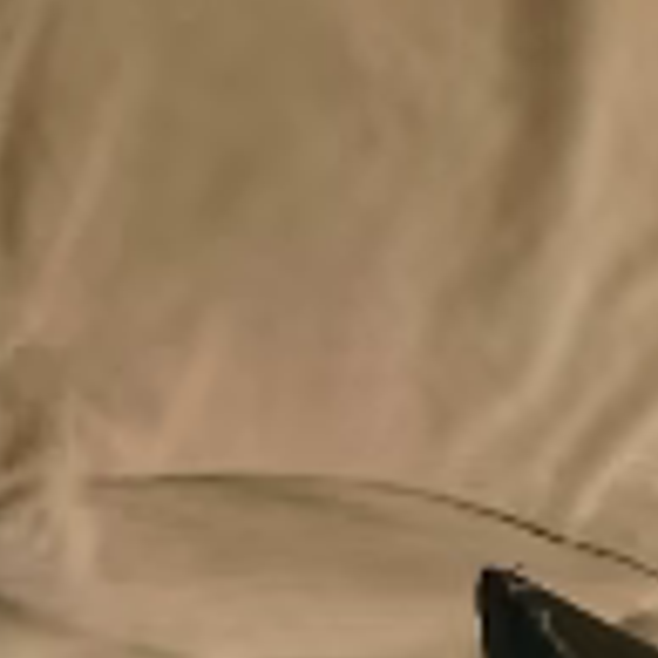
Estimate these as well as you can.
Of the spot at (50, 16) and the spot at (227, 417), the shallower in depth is the spot at (50, 16).
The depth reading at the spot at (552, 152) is 0.266 m.
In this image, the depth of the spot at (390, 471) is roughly 0.270 m.
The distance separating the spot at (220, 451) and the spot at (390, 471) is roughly 0.041 m.
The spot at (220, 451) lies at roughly 0.239 m from the camera.
